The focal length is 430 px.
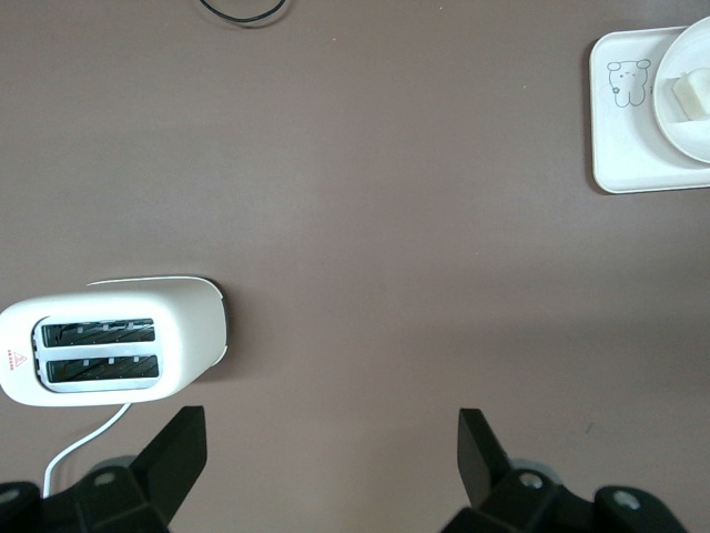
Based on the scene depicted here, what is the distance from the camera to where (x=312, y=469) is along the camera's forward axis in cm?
65.2

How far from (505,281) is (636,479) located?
0.367m

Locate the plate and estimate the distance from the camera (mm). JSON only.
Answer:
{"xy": [678, 57], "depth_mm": 600}

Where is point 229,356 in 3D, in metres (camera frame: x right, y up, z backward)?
(-0.193, -0.128, -0.640)

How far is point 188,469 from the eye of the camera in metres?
0.137

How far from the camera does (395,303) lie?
0.632 m

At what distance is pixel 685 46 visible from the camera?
0.598 meters

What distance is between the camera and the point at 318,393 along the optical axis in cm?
64.3

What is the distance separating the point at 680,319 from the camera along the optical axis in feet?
2.067

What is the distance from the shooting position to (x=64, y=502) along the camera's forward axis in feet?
0.341

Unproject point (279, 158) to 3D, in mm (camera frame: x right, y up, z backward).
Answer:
(-114, 163, -618)

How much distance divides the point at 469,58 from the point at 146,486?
646mm

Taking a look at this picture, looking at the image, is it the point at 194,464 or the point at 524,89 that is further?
the point at 524,89

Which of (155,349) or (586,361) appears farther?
(586,361)

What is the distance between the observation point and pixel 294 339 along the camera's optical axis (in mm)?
638

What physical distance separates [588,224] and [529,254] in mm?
95

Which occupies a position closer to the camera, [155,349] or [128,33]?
[155,349]

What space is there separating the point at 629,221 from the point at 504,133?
22.4cm
